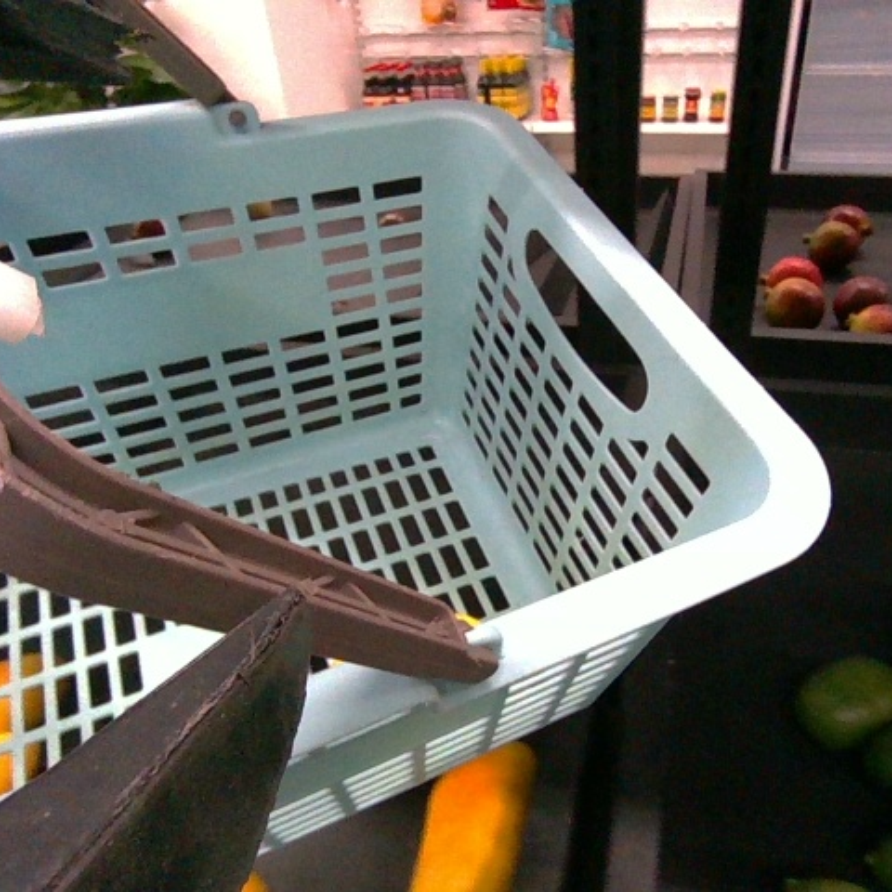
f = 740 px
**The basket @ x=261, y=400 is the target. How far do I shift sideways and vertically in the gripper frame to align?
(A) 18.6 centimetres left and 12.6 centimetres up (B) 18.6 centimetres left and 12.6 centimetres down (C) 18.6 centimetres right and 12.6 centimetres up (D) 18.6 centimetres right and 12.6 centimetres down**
(B)

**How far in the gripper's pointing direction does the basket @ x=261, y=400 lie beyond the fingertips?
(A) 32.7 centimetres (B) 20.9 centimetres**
(A)

